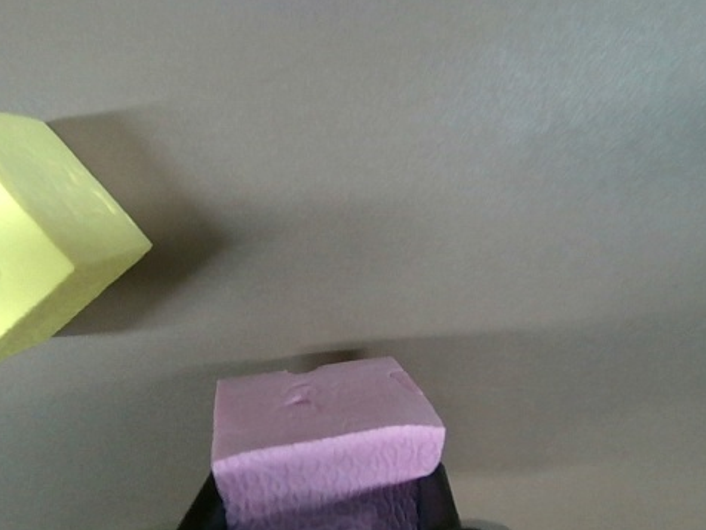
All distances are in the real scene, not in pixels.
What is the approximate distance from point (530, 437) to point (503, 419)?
0.01 meters

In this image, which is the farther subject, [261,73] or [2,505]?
[2,505]

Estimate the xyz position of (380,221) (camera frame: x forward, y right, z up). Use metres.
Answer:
(0.219, 0.011, 0.016)

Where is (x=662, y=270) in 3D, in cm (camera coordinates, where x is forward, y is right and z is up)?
(21.6, 11.9, -0.2)

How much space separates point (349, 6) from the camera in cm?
20.8

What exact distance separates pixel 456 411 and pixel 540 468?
4.3 cm

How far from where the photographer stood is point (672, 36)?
0.667ft

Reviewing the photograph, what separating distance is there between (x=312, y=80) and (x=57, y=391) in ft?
0.53

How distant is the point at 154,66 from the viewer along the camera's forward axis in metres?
0.21

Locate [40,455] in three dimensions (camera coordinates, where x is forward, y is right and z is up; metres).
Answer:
(0.241, -0.131, -0.080)

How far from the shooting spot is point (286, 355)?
0.23 m

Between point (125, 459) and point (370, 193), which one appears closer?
point (370, 193)

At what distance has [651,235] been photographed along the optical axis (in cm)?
21.5

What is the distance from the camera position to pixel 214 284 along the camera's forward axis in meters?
0.23

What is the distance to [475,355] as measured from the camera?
226 millimetres

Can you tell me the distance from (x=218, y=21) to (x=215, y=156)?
48 mm

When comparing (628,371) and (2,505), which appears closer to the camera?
(628,371)

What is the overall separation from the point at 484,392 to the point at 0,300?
172mm

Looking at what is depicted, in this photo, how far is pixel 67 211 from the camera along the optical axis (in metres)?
0.19

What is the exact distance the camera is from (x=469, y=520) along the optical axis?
0.777 ft

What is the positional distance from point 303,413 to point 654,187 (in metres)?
0.15
